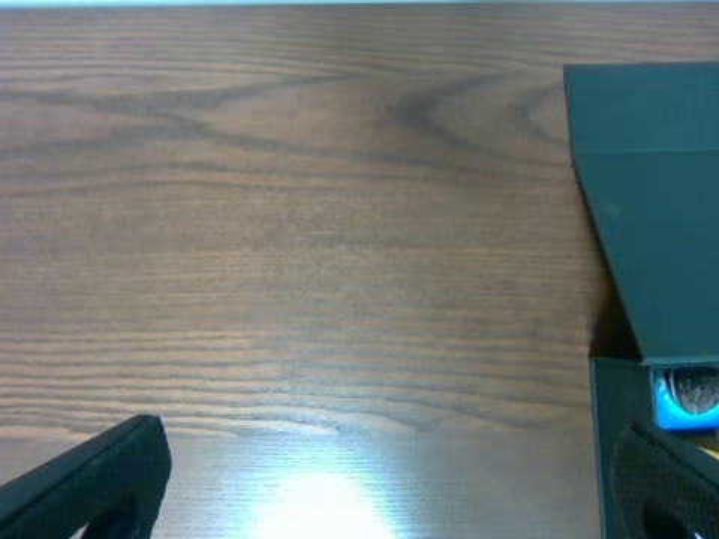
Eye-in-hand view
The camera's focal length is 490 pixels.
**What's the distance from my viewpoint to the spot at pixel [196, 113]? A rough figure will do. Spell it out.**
Forty-one centimetres.

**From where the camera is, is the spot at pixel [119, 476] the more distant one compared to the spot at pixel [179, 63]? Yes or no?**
No.

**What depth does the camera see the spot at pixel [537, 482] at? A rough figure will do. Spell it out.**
Thirty-six centimetres.

